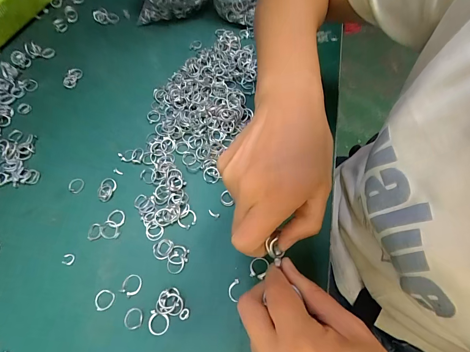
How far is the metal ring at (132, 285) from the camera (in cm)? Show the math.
Edges: (138, 275), (125, 295)
Physical size ≈ 2.7 cm
Apparent size = √((138 - 125)² + (295 - 275)²) = 24 px
Focal length ≈ 280 px
Depth = focal length · physical size / apparent size = 280 · 2.7 / 24 = 31.5 cm
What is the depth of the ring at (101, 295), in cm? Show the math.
Edges: (104, 289), (104, 311)
Physical size ≈ 2.4 cm
Apparent size = 311 - 289 = 22 px
Depth = focal length · physical size / apparent size = 280 · 2.4 / 22 = 30.5 cm
